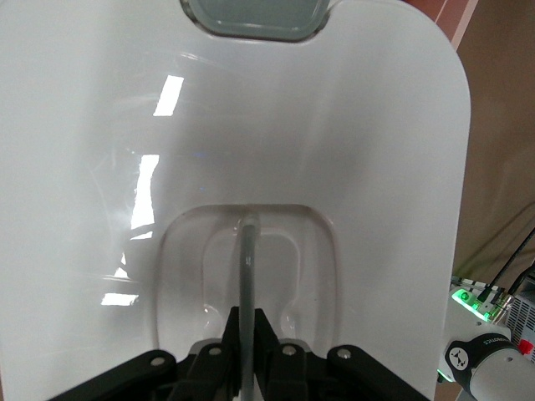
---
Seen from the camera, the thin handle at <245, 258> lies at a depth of 6 inches.
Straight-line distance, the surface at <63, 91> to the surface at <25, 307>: 4 inches.
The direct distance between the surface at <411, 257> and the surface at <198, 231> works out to 6 inches.
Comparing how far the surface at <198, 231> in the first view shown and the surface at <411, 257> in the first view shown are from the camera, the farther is the surface at <411, 257> in the first view shown.
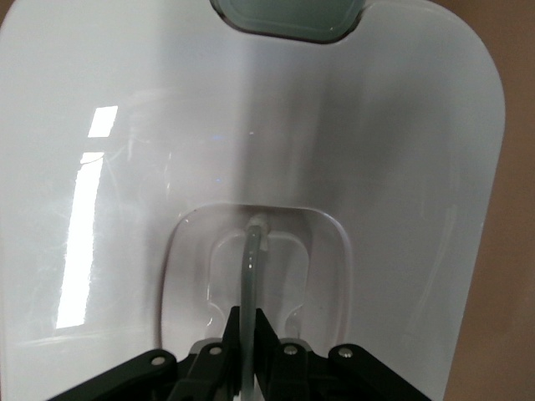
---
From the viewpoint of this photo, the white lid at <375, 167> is 8 inches away.
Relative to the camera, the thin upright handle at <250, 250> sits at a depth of 7 inches.
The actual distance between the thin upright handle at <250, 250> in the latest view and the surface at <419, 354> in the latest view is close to 7 inches.
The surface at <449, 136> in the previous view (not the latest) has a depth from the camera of 8 inches.
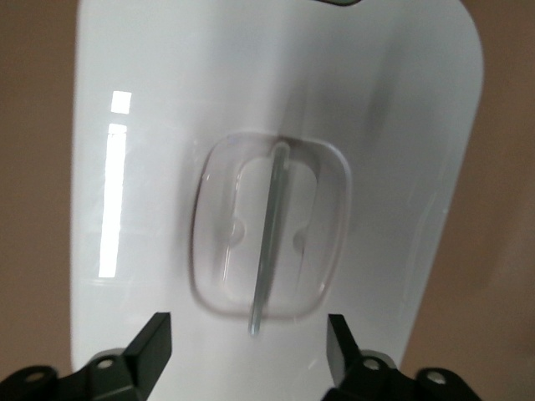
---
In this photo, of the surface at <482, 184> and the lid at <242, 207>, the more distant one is the surface at <482, 184>.
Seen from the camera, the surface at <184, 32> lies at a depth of 7 inches.
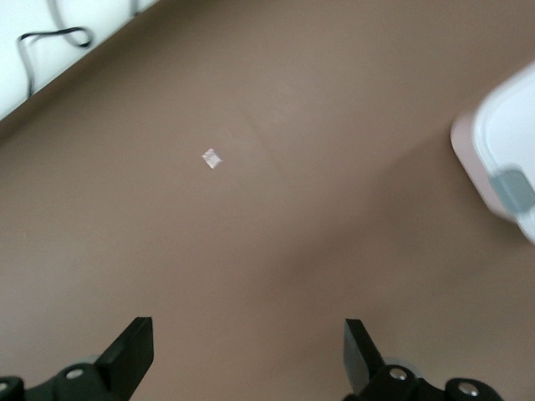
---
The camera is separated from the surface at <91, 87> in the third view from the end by 7 inches.
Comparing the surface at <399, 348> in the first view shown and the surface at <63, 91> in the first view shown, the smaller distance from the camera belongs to the surface at <63, 91> in the first view shown.
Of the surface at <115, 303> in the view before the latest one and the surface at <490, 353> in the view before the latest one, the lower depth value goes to the surface at <115, 303> in the view before the latest one.
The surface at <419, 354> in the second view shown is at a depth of 10 inches.
